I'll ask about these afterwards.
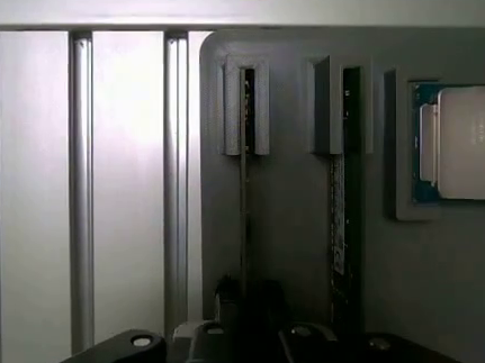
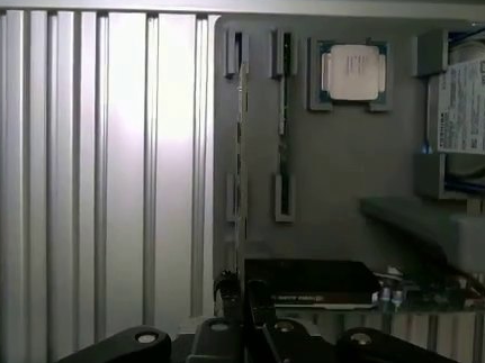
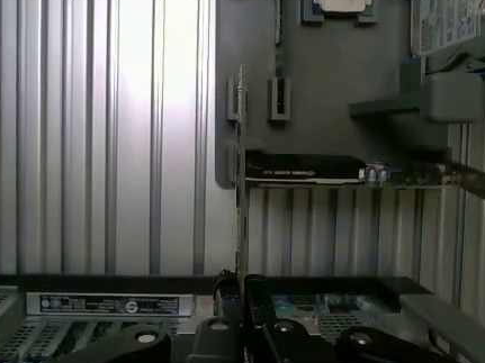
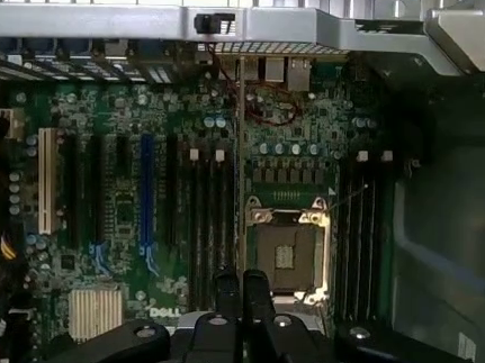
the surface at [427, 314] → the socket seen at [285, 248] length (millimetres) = 114
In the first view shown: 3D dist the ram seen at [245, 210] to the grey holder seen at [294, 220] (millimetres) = 22
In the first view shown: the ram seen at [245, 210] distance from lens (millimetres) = 167
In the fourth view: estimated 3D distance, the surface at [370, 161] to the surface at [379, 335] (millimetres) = 283
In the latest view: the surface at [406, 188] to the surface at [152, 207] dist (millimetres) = 209
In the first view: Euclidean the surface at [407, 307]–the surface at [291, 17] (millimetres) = 126
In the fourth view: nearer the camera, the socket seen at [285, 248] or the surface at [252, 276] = surface at [252, 276]
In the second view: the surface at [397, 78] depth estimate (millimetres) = 357
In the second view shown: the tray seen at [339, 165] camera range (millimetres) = 358
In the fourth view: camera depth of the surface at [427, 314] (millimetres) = 337
